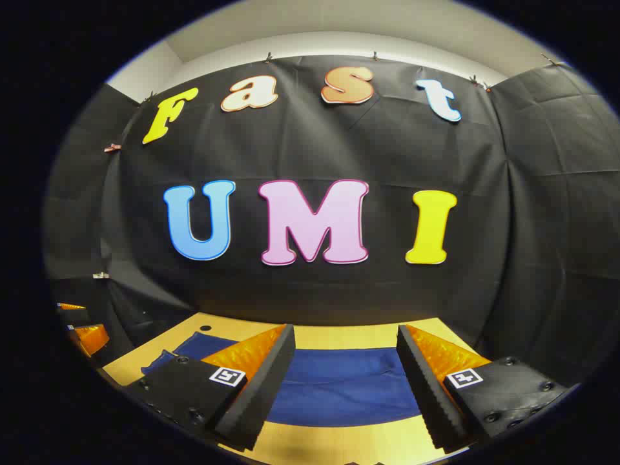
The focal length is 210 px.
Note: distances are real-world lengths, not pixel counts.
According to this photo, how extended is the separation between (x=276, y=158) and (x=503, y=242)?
3.121 feet

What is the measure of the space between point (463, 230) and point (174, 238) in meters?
1.112

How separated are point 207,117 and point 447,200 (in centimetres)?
96.9

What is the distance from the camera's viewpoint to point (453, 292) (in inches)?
26.21

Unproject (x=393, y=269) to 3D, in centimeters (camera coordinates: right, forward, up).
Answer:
(28.6, 65.9, -14.6)

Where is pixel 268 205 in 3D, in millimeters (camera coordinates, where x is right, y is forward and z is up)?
(-132, 648, 96)

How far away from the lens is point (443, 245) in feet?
2.056

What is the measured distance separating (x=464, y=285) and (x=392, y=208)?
1.622ft

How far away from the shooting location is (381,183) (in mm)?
601

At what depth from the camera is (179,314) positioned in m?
0.743

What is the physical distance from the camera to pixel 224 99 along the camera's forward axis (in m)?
0.605

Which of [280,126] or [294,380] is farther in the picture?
[280,126]

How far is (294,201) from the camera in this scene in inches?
24.99

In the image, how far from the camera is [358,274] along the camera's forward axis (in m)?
0.671

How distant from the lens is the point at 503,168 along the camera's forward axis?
1.700 feet

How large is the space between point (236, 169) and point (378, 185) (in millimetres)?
473

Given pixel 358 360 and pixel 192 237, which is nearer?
pixel 358 360

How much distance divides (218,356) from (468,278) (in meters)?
0.894

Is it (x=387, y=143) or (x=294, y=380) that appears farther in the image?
(x=387, y=143)

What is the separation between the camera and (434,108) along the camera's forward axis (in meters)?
0.508

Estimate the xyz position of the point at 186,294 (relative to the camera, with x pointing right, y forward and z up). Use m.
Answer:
(-0.545, 0.748, -0.291)
